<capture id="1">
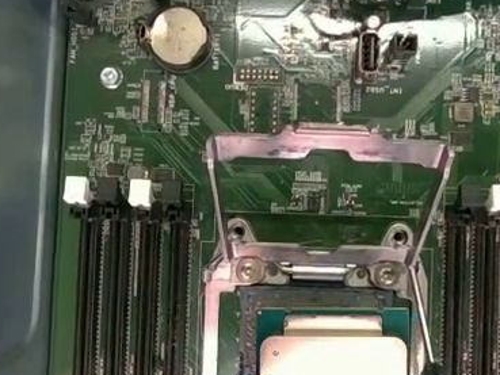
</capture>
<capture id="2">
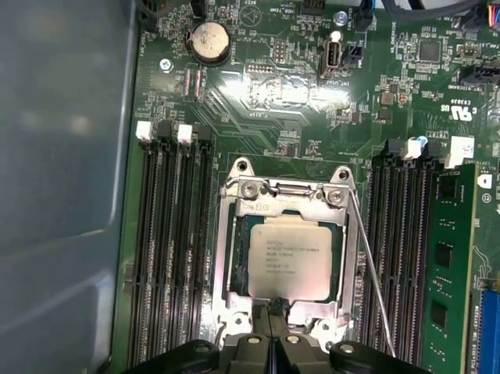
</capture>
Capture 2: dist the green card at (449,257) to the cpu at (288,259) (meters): 0.078
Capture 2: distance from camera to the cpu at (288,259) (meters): 0.161
